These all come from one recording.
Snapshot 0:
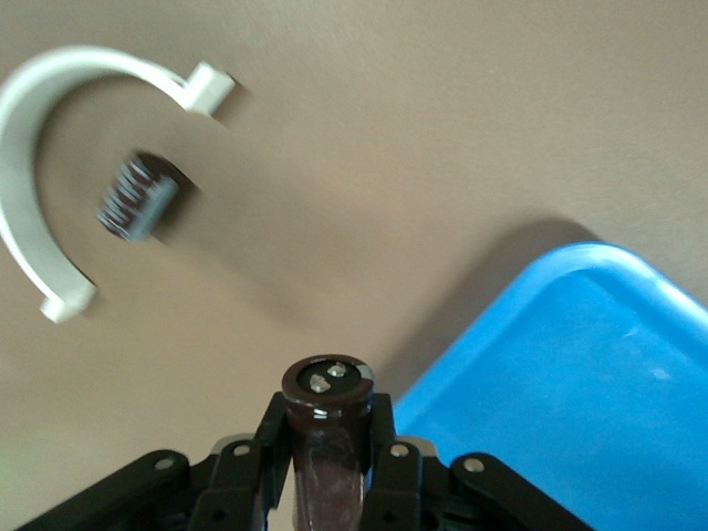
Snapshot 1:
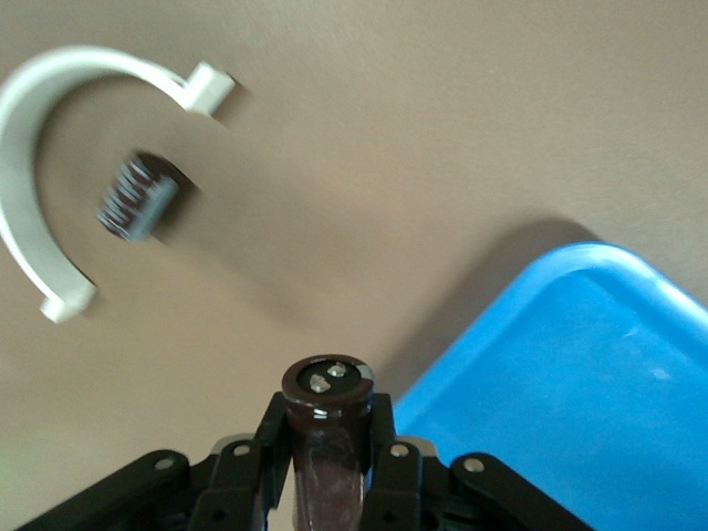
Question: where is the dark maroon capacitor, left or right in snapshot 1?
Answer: left

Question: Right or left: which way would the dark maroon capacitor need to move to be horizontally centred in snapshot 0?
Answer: right

